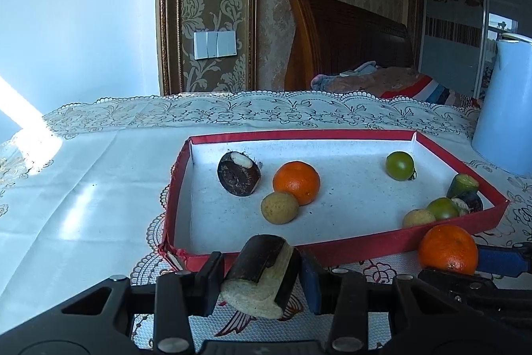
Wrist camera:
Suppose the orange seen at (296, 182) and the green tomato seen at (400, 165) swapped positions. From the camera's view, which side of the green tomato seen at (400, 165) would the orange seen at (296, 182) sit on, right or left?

right

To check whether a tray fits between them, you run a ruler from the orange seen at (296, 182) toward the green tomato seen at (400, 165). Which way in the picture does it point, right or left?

right

